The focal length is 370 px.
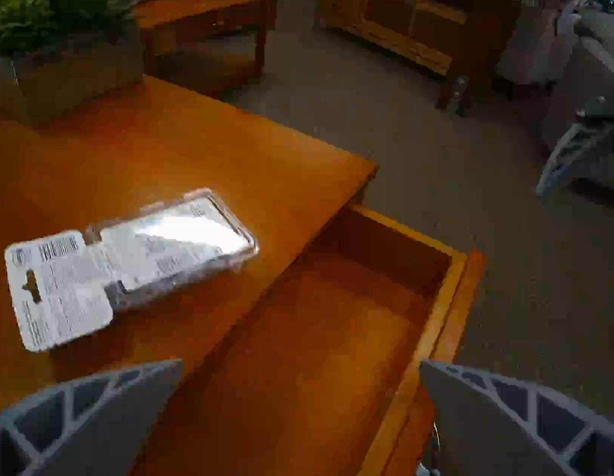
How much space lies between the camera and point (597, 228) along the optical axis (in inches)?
61.49

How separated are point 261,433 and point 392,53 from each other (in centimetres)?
320.8

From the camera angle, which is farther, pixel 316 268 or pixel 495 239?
pixel 495 239

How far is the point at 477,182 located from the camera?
1665 millimetres

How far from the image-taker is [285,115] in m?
1.872

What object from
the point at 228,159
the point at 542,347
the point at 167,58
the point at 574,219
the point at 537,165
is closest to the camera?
the point at 228,159

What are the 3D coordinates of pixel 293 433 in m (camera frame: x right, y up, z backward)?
(-0.011, -0.172, -0.304)

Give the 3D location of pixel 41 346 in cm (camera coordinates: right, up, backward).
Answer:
(-16.2, -6.5, -19.9)

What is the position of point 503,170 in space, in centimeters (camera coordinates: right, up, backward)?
(98.5, 34.7, -179.0)

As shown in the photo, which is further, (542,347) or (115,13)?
(542,347)

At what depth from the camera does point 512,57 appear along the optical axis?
2431mm

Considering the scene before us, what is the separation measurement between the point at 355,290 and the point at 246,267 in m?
0.173

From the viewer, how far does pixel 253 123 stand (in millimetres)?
488

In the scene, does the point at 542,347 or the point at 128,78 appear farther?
the point at 542,347

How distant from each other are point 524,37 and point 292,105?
169.9 centimetres

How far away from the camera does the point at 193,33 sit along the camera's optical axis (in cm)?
151.1

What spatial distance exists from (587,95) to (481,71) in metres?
0.638

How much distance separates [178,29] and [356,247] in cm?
142.7

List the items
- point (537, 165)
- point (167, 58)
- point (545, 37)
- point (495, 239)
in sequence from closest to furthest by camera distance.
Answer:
point (495, 239) → point (537, 165) → point (167, 58) → point (545, 37)

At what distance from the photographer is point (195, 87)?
179.7 centimetres

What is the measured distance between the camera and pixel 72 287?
0.229 m

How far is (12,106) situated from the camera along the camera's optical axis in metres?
0.421

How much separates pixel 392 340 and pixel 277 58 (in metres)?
2.482
